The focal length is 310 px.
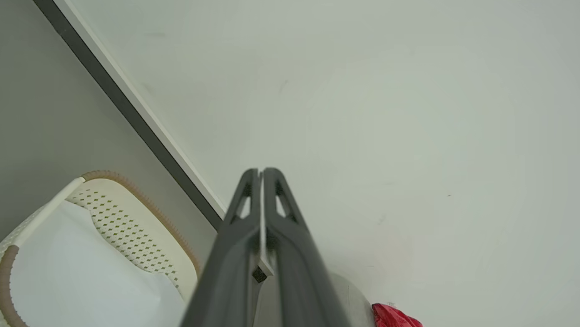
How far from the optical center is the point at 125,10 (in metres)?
0.550

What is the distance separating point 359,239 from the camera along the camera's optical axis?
0.852m

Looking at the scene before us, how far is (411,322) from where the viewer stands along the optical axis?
709 millimetres

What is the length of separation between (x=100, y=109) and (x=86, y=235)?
307mm

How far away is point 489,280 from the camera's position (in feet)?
2.969

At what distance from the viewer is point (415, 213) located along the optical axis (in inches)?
31.01

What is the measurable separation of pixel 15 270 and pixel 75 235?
0.094 m

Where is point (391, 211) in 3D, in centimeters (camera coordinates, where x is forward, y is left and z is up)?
(78.8, -24.7, -11.8)

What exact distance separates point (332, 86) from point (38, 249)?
0.556 meters

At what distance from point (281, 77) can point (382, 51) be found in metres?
0.194

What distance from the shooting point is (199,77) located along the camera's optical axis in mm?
621

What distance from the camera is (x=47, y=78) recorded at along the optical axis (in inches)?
20.57

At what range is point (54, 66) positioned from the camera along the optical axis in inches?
21.46

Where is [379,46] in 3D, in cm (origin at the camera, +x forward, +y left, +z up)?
(57.2, -16.3, 21.5)

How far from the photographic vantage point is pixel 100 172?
0.397 metres

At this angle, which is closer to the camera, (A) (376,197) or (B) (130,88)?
(B) (130,88)

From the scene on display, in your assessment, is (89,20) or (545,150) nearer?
(89,20)

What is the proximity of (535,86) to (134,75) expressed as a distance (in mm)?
794

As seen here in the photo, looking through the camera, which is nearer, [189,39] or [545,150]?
[189,39]

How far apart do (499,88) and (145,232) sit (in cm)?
69.9

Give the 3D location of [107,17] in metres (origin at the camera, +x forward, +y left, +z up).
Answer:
(0.557, 0.363, 0.293)
